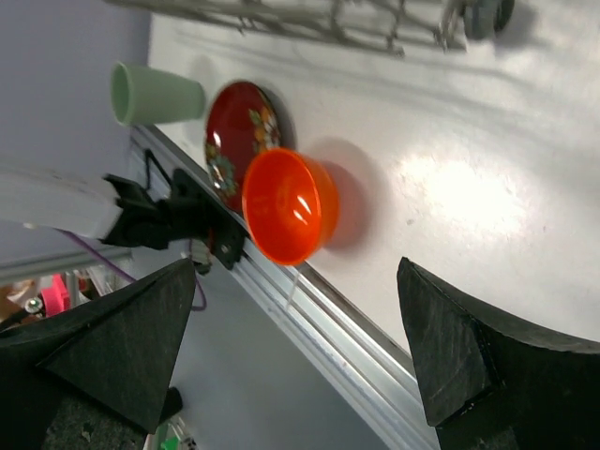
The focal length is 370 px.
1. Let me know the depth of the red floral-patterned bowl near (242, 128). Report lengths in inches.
approx. 17.9 in
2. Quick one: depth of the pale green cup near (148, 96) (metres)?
approx. 0.458 m
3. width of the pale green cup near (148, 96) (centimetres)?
approx. 6.6 cm
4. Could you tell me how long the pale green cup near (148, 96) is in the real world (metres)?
approx. 0.122 m
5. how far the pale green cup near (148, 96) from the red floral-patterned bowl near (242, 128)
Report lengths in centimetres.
approx. 12.6 cm
